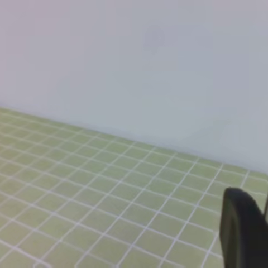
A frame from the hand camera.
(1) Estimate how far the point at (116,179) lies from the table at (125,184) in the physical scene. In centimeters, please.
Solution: about 2 cm
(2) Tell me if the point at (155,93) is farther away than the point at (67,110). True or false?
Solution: false
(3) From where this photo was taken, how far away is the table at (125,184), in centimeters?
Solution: about 59 cm
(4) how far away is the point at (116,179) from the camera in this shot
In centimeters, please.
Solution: about 61 cm
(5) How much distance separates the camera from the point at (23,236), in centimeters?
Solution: about 49 cm
